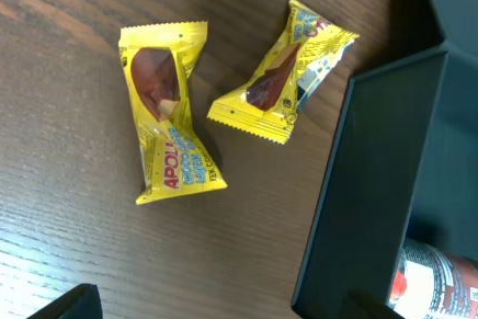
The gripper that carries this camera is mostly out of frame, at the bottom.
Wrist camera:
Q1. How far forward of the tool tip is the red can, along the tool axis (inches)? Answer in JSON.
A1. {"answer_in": 3.6}

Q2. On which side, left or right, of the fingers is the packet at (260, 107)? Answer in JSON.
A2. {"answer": "right"}

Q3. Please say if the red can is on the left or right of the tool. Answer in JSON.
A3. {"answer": "right"}

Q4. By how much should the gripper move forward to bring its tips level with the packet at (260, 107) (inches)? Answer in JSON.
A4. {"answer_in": 5.7}

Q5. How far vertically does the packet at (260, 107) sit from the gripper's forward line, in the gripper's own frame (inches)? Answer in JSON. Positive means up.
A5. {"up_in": 0.6}

